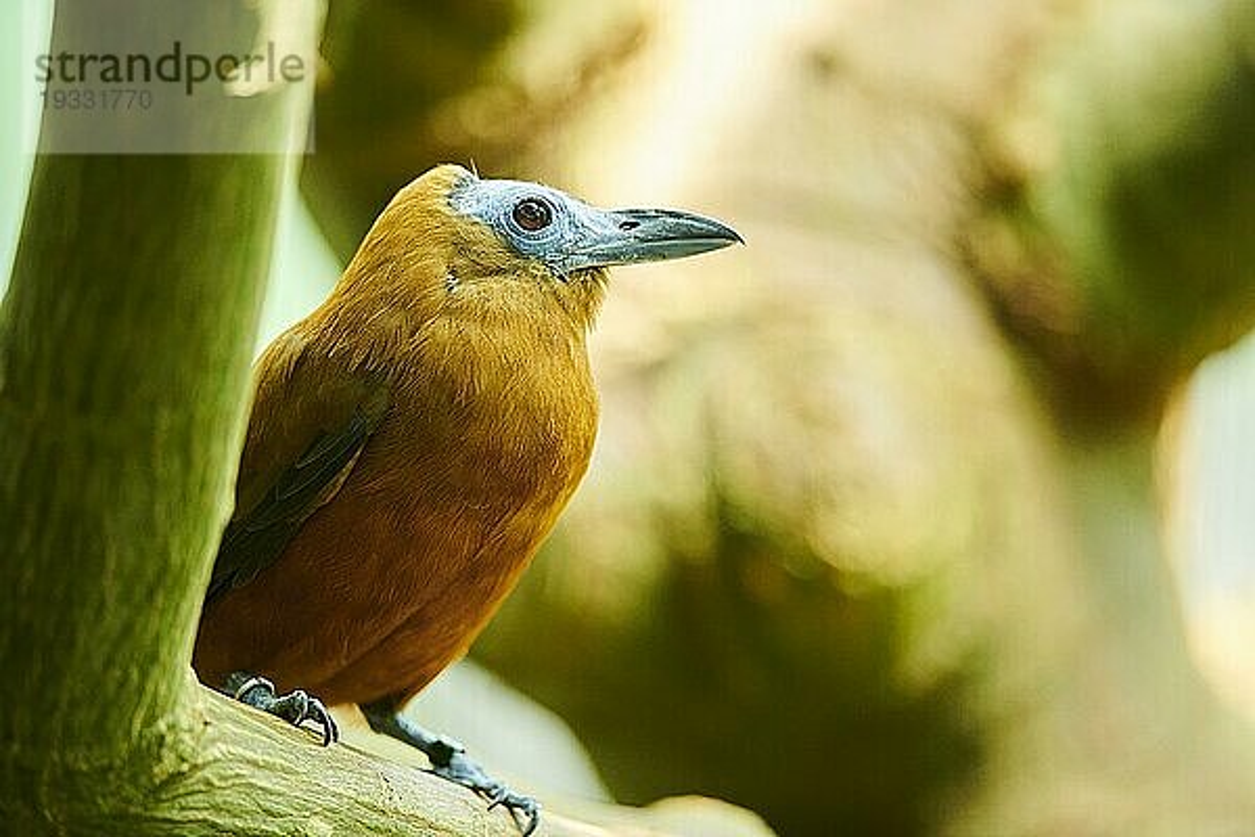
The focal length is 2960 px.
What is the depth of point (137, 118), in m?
0.642
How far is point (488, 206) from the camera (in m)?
0.824
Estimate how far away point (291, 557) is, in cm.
82.7
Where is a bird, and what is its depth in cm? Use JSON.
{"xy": [419, 453], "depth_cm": 81.7}
